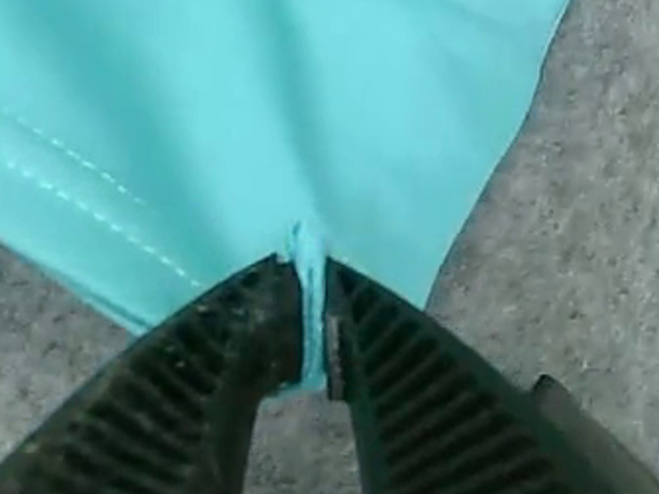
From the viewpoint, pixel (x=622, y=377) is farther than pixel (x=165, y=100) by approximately 7.0 cm.
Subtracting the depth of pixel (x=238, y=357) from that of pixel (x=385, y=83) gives 9.1 cm.
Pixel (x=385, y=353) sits 11.4 cm from the camera.
